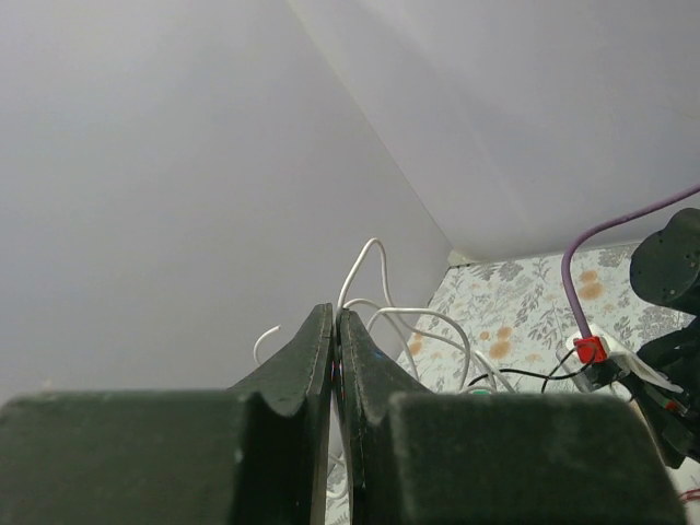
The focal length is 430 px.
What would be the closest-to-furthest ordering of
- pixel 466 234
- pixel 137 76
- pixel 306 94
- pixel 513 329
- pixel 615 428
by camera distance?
1. pixel 615 428
2. pixel 137 76
3. pixel 513 329
4. pixel 306 94
5. pixel 466 234

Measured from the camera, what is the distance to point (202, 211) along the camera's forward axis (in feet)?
2.306

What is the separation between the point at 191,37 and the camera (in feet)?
2.376

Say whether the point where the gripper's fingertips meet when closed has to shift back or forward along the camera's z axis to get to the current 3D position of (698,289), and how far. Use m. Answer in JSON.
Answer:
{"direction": "forward", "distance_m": 0.128}

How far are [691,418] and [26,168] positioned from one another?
29.61 inches

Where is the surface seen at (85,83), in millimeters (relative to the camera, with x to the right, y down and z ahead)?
(-371, -265, 615)

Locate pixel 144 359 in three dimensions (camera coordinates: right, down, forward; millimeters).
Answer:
(-288, 136, 624)

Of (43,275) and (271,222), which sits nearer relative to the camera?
(43,275)

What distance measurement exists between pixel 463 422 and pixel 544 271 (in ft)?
2.931

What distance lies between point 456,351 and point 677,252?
0.561 m

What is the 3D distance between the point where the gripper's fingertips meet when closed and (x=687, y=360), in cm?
32.9

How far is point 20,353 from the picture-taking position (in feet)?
1.754

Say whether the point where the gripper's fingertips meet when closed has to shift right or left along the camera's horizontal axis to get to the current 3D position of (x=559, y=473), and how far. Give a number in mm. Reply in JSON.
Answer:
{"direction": "right", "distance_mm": 17}

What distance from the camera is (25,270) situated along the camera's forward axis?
21.55 inches

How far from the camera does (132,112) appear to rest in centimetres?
65.1

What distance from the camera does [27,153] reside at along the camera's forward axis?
562 mm

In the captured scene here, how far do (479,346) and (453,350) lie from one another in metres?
0.056

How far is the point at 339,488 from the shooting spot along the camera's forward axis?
74.7 cm

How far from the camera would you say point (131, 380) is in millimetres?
610

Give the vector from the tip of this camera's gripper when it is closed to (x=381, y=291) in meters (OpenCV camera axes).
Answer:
(0.088, 0.036, 0.784)

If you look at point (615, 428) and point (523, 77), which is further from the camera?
point (523, 77)

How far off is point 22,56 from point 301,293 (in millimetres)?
541

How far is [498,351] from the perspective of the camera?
0.758m

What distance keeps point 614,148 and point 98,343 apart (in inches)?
33.31

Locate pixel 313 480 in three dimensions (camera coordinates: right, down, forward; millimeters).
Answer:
(-4, 30, 60)

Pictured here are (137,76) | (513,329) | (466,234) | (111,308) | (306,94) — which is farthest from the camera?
(466,234)
